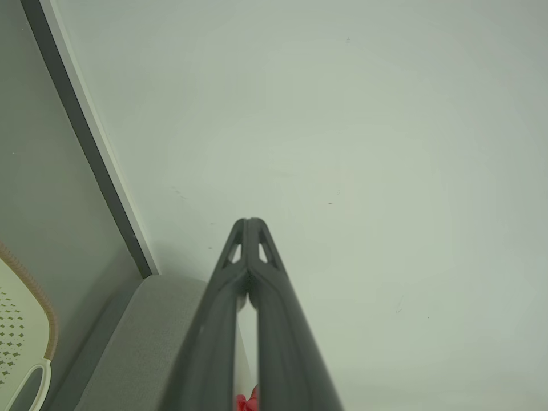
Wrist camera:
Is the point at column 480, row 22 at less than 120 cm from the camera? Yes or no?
yes
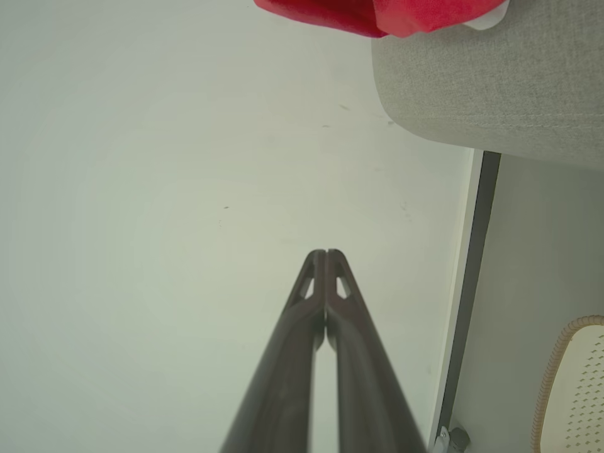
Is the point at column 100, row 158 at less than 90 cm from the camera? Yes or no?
yes
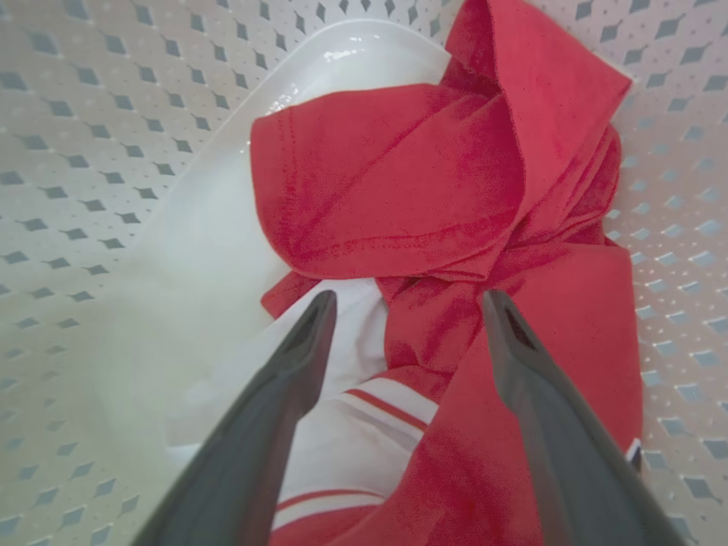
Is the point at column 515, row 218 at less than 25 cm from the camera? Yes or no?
yes
